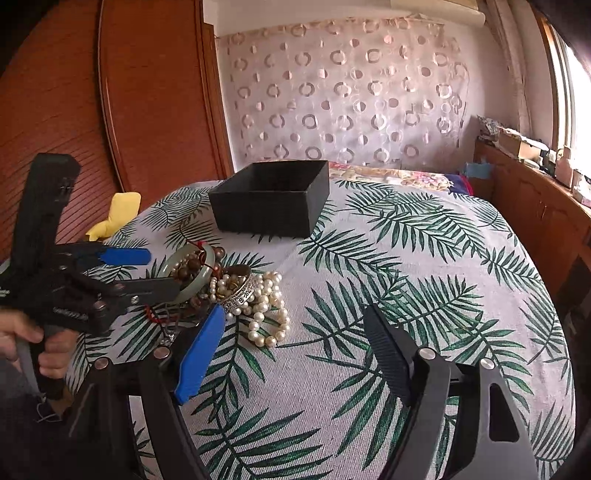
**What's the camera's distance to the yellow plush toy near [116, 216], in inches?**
about 20.7 inches

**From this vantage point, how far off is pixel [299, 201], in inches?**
about 8.9 inches

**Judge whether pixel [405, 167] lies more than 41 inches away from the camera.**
yes

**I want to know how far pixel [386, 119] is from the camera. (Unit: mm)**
about 1649 millimeters

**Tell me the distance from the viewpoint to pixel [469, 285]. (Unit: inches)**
about 6.5 inches

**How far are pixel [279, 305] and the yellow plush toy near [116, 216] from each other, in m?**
about 0.645 meters

